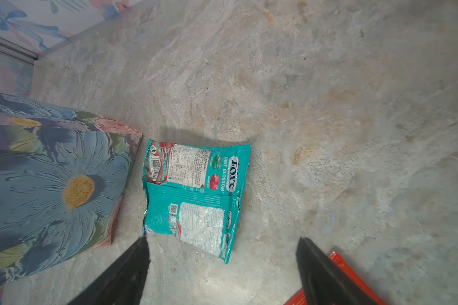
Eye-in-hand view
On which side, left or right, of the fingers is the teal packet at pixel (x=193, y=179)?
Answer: left
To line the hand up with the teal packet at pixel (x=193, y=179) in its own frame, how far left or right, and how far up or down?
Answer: left 3.7 cm / down 5.3 cm
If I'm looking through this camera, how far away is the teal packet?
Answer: approx. 23.2 cm
